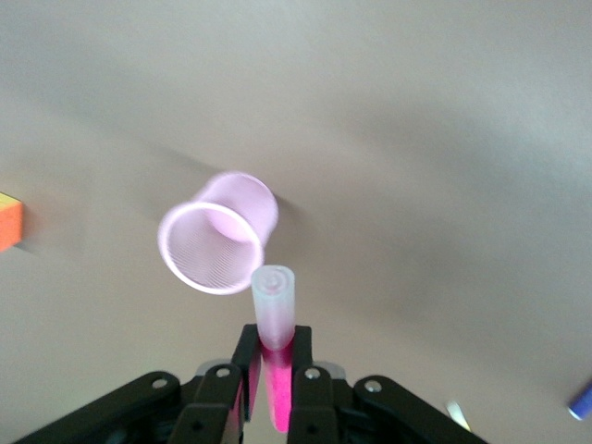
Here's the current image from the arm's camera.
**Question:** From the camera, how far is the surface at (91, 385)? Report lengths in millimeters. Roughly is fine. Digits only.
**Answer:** 560

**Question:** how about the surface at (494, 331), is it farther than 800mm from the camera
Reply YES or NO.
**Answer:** NO

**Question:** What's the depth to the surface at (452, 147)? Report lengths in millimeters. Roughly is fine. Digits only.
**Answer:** 341

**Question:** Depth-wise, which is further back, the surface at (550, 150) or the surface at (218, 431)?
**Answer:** surface at (550, 150)

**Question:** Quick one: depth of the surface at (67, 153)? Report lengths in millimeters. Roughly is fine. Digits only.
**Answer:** 394

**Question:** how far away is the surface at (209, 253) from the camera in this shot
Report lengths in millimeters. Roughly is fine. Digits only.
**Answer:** 370

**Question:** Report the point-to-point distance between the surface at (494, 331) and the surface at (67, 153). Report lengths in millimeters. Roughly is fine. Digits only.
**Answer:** 533

